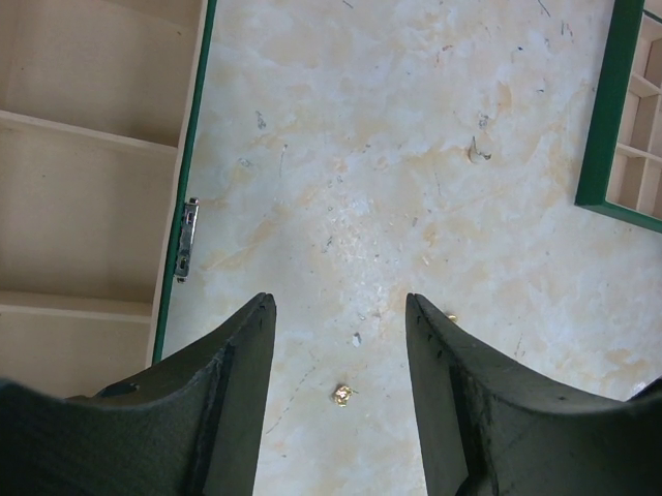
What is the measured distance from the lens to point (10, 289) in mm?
214

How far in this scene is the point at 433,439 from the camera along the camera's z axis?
0.340 ft

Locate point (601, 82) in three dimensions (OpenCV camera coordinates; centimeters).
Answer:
(21.0, -12.9, 34.0)

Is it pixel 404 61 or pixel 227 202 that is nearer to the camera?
pixel 227 202

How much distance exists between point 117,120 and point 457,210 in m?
0.213

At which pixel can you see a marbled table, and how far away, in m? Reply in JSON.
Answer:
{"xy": [380, 134], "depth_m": 0.281}

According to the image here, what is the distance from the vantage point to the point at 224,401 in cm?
8.5

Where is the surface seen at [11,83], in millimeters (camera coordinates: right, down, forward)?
(-151, -78, 212)

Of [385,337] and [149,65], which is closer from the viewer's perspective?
[149,65]

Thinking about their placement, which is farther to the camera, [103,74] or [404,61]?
[404,61]

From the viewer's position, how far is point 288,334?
0.883 ft

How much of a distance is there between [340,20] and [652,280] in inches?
13.22

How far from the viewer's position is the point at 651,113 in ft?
1.146

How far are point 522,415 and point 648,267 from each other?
0.406 metres

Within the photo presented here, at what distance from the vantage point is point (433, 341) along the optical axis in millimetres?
103

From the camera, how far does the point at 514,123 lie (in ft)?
1.038

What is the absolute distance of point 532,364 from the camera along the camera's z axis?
336 mm

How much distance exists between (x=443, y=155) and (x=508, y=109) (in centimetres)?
6.5
